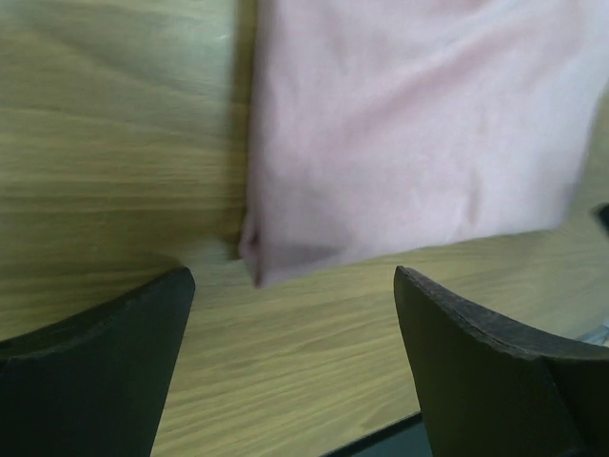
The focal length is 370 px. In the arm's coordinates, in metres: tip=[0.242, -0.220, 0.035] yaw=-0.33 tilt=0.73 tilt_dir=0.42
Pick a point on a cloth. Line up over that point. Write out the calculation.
Cloth: pixel (417, 124)
Going straight down, the gripper lands at: (280, 264)
Error right in the picture ~ 0.072 m
Error up in the picture ~ 0.053 m
Picture right, in the arm's axes = (cos(yaw), sin(yaw)) = (cos(-0.33), sin(-0.33)) = (0.946, -0.324)
Picture up, in the arm's axes = (-sin(yaw), cos(yaw)) = (0.324, 0.946)
Move = error right * picture right + error up * picture up = 0.072 * (0.946, -0.324) + 0.053 * (0.324, 0.946) = (0.085, 0.027) m
Goal = tip + move = (0.242, -0.220) + (0.085, 0.027) = (0.327, -0.193) m
Distance to move = sqrt(0.085**2 + 0.027**2) = 0.089 m
Already lined up (within 0.02 m)? 0.089 >= 0.02, so no
